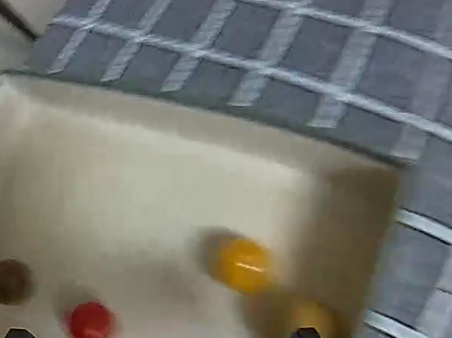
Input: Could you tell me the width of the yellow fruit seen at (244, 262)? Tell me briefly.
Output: 23 millimetres wide.
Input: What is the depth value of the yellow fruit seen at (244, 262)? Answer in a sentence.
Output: It's 170 millimetres away.
